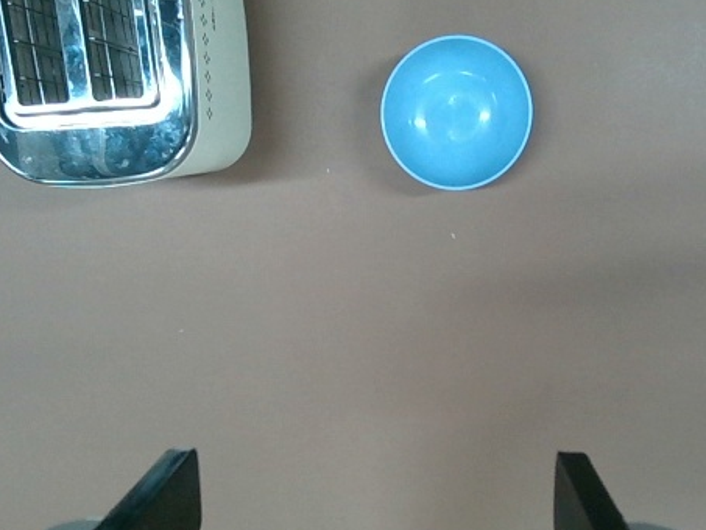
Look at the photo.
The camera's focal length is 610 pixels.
[request] What distance is pixel x=647, y=203 from the camera at in mm? Leave out the unit.
[reply] 580
[request] So how far away from us is pixel x=670, y=158 in this picture in mm? Leave out the unit.
[reply] 569
[request] If I'm looking through this camera, how far away is pixel x=423, y=197 in mm? Leave out the unit.
[reply] 604
[request] Give me the range from the camera to pixel x=387, y=203. Use mm. Leave out the unit.
[reply] 608
[request] Quick sanity check: pixel x=546, y=259 more than 400 millimetres out from the camera? Yes or no?
[reply] Yes
[request] How far does the camera sit from pixel x=541, y=374 in mm? Leave out the unit.
[reply] 626
[request] Find the depth of pixel x=169, y=264. Use mm. Leave out the unit.
[reply] 641
